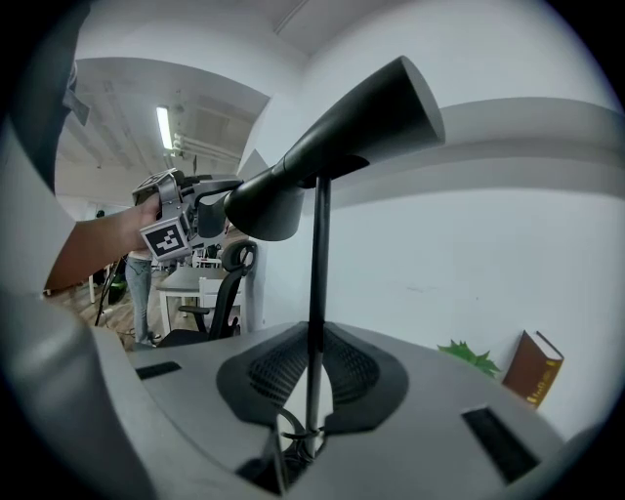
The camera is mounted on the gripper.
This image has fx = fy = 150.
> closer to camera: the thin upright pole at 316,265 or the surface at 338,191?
the thin upright pole at 316,265
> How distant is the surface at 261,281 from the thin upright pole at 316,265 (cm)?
69.5 cm
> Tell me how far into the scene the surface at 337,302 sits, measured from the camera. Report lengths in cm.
57.0 cm
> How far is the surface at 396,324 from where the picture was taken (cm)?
38.5 cm
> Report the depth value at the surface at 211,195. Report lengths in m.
0.222 m
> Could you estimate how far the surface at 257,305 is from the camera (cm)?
74.3 cm
